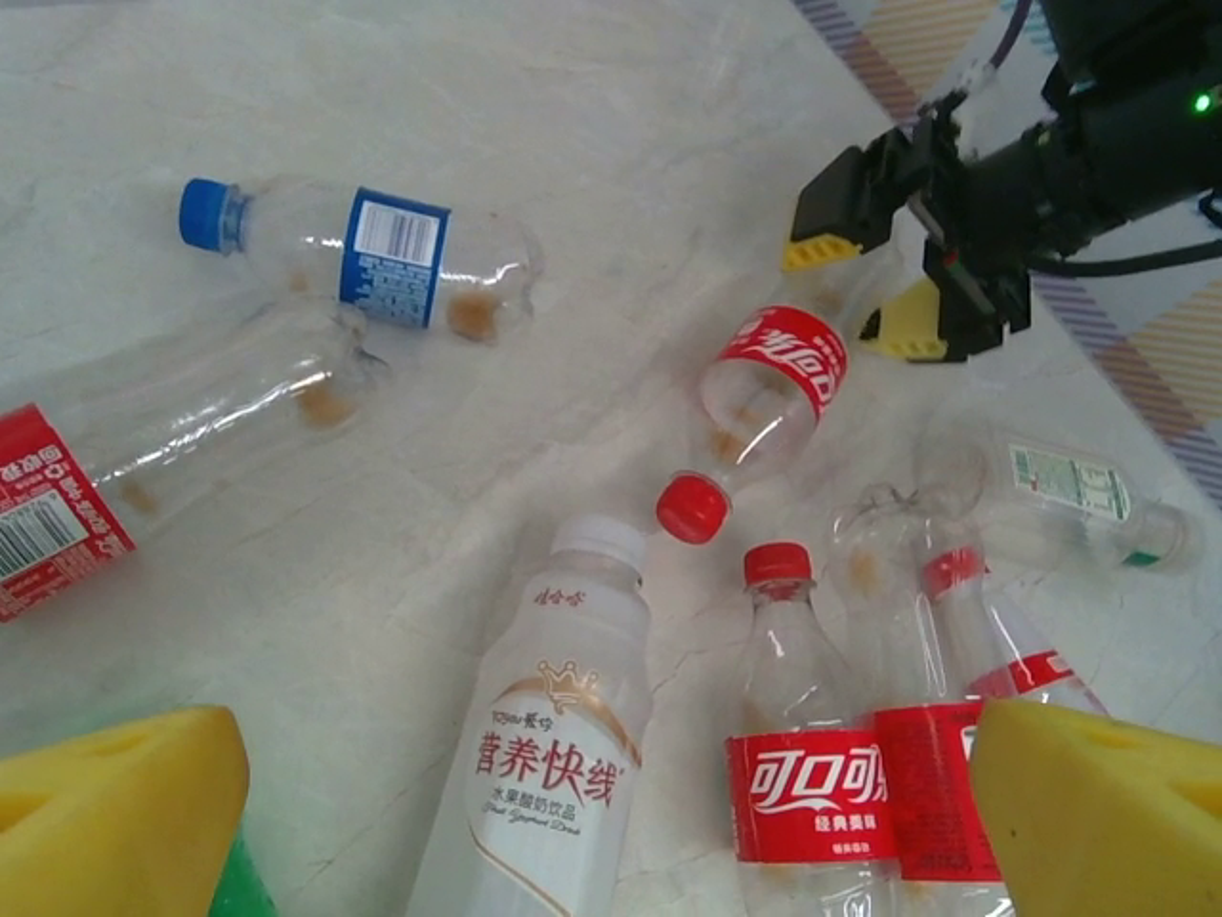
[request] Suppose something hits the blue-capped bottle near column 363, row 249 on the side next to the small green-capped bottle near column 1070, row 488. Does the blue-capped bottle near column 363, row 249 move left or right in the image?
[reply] left
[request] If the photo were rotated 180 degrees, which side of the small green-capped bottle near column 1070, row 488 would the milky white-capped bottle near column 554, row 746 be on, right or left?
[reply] right
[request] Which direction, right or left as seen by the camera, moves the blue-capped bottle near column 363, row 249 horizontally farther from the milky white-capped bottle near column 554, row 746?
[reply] left
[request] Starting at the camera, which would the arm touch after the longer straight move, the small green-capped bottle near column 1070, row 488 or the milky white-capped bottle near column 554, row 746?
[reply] the small green-capped bottle
